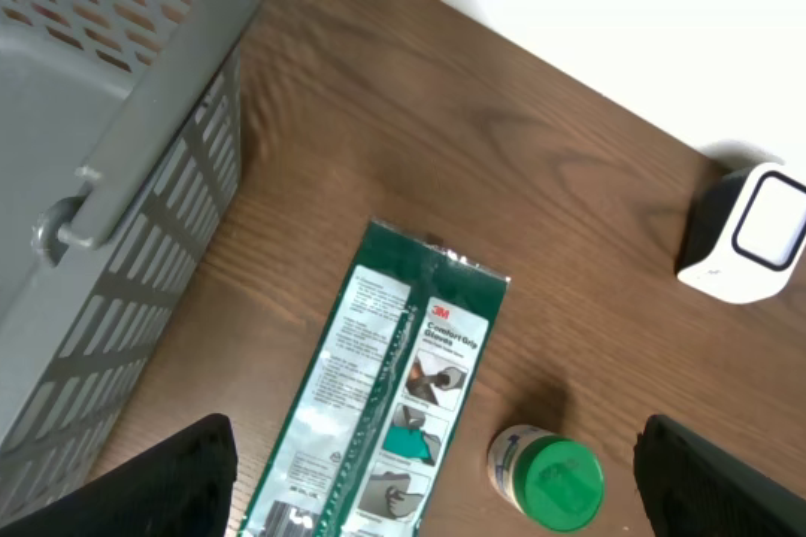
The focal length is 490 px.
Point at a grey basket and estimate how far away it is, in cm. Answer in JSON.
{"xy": [97, 158], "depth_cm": 13.6}
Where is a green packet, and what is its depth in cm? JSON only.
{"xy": [360, 449], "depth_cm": 39.1}
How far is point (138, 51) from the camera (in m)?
0.344
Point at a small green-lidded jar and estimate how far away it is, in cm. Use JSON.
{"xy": [545, 475], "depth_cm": 35.8}
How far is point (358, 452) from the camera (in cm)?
39.1
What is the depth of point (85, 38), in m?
0.346
